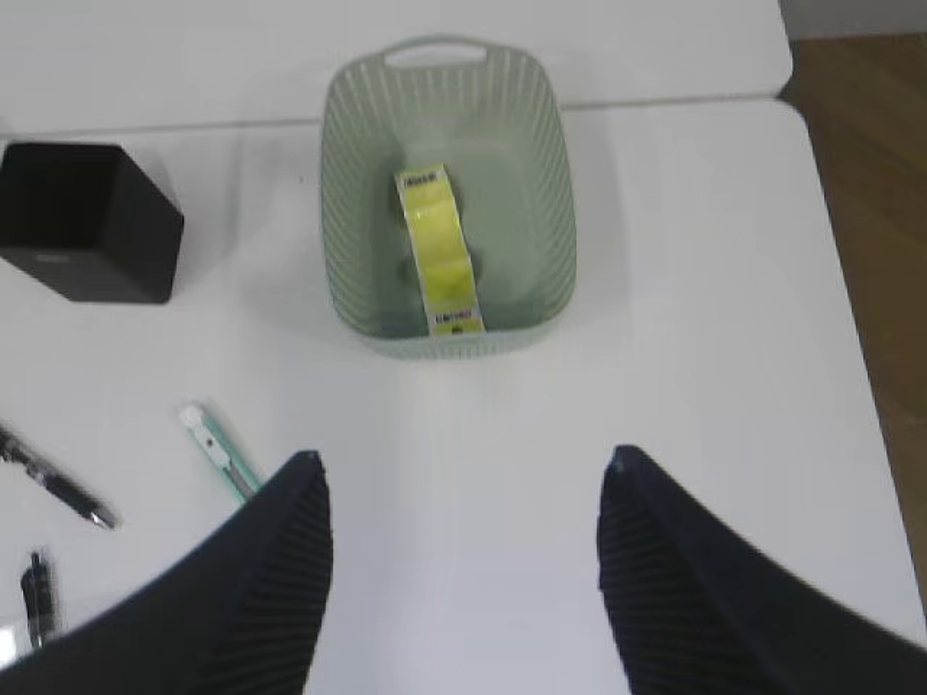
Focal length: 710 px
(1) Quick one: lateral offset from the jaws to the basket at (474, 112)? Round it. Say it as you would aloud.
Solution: two centimetres to the right
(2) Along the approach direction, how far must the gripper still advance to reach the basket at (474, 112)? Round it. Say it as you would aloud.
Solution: forty-four centimetres
